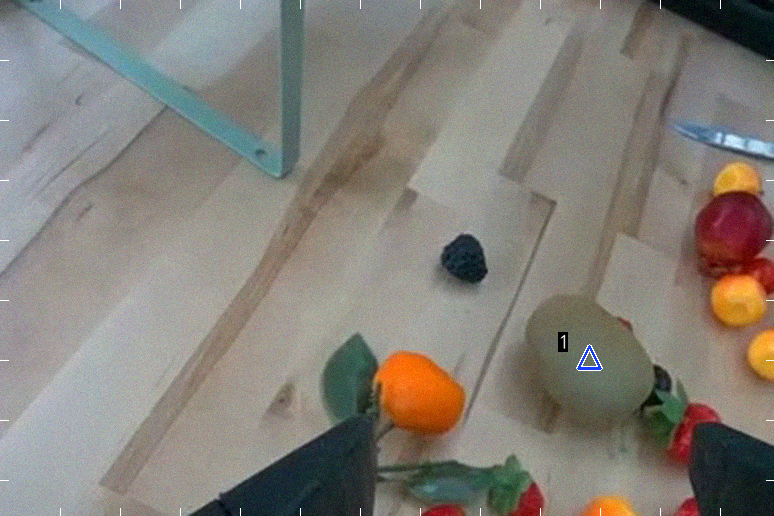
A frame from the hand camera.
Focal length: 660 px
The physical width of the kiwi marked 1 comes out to 7.2 cm.
